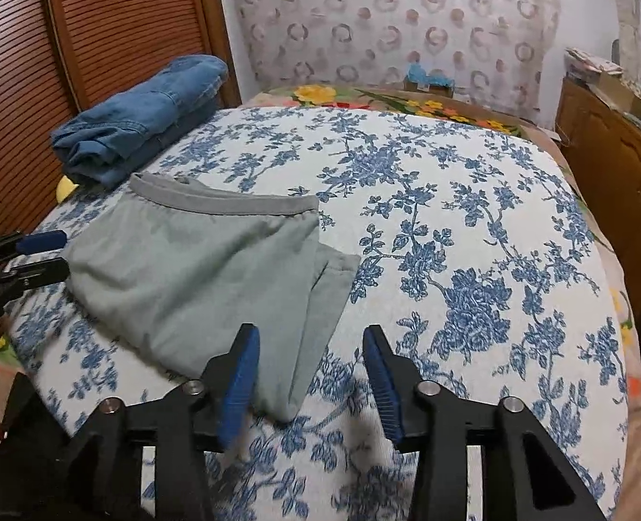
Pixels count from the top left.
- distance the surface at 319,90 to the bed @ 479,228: 53.5in.
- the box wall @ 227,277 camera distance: Can't see any box wall.
